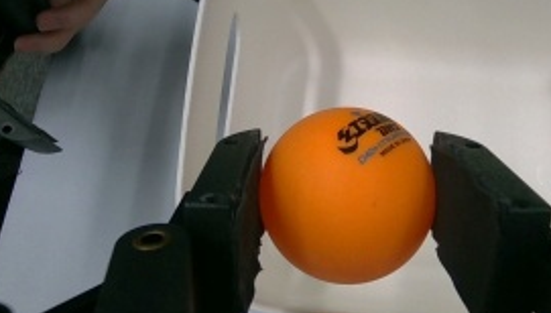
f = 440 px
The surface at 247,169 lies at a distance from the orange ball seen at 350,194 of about 19 mm.
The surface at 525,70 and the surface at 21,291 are 362 mm apart.
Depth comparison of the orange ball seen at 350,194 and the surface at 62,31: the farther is the surface at 62,31.
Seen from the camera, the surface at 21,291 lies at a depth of 280 mm.
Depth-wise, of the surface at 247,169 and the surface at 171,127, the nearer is the surface at 247,169.
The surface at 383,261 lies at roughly 77 mm from the camera.
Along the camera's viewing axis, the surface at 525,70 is 302 mm out.
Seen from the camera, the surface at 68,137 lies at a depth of 307 mm.
